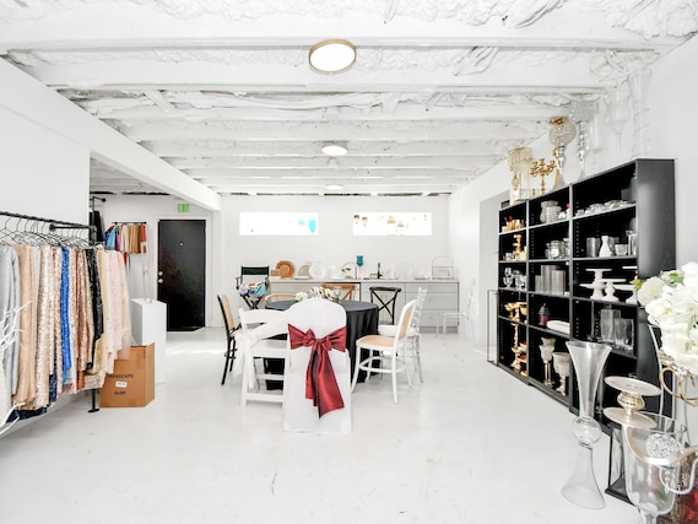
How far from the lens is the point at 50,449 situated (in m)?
2.51

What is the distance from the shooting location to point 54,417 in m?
3.04

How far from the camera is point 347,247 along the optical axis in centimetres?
779

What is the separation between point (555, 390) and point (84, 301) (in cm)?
392

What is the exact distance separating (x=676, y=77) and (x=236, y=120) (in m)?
3.37

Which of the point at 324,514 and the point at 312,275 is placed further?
the point at 312,275

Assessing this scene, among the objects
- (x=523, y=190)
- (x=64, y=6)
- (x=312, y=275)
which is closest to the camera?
(x=64, y=6)

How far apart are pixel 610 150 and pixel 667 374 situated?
175cm

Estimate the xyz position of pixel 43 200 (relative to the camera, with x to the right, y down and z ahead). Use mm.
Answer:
(-2279, -457, 2914)

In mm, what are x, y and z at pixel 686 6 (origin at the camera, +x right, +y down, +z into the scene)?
(1862, -1410, 2256)

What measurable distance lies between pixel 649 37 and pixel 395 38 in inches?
60.6

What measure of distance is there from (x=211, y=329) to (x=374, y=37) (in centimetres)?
626

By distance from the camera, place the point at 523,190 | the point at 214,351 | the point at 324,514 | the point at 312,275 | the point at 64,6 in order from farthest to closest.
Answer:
the point at 312,275 > the point at 214,351 > the point at 523,190 > the point at 64,6 > the point at 324,514

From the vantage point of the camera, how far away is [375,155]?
4870mm

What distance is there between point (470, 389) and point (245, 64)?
343 centimetres

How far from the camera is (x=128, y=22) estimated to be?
2.33 m

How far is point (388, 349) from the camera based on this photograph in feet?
11.6

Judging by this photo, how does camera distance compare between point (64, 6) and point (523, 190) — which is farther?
point (523, 190)

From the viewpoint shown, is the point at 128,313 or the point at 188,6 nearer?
the point at 188,6

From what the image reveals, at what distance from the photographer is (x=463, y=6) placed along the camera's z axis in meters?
2.23

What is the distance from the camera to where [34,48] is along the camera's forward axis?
8.02 ft

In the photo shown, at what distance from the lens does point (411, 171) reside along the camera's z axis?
19.6 feet

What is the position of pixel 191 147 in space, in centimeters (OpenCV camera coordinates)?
(-191, -138, 478)
